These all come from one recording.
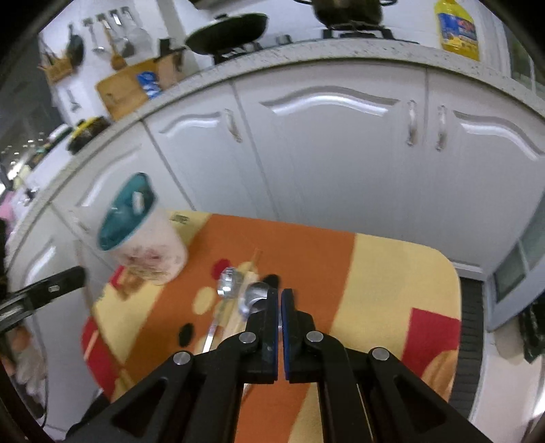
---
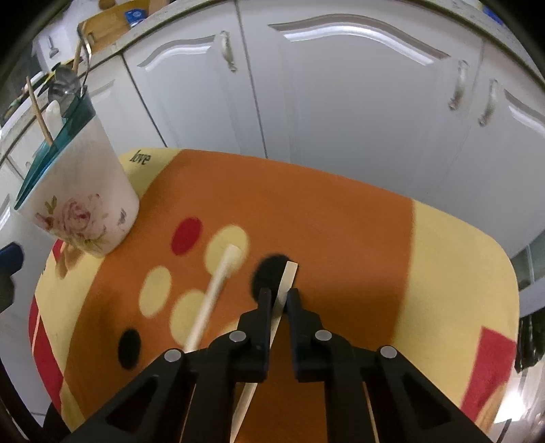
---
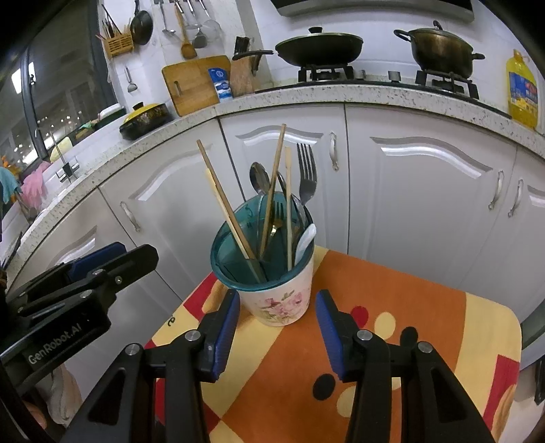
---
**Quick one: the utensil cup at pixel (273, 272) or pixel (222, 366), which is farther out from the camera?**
the utensil cup at pixel (273, 272)

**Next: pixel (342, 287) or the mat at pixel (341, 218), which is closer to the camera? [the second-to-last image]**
pixel (342, 287)

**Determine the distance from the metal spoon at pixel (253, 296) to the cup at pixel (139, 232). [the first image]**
0.164 m

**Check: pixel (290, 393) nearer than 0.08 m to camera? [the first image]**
no

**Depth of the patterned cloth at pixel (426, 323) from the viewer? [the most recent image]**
0.222 m

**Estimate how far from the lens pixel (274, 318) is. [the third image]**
0.255 m

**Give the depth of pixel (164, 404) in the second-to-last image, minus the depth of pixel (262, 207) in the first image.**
-0.720 m

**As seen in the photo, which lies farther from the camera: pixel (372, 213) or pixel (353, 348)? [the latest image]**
pixel (372, 213)

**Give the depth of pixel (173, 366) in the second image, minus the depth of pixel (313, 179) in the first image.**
-0.505 m

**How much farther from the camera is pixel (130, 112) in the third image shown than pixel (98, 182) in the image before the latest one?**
0.626 m

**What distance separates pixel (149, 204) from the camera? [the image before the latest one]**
0.191 m

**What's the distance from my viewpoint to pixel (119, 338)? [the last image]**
0.535 m

